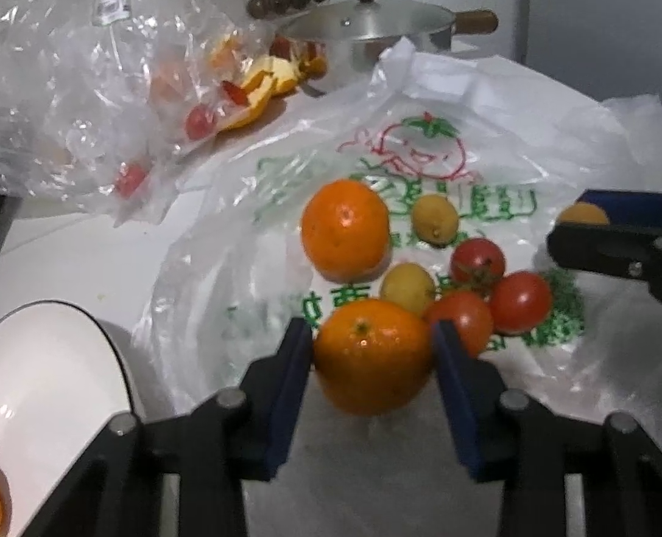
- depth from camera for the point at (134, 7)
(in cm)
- 20.9 centimeters
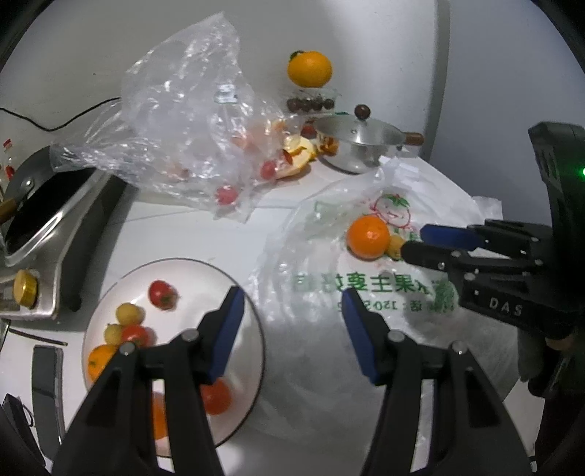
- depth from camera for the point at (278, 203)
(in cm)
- 30.3 centimeters
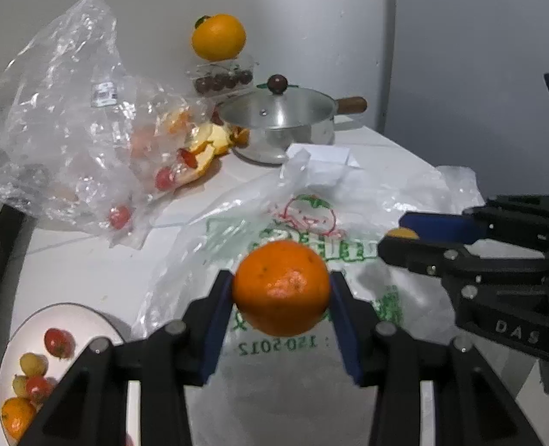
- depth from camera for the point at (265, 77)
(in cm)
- 56.6 centimeters
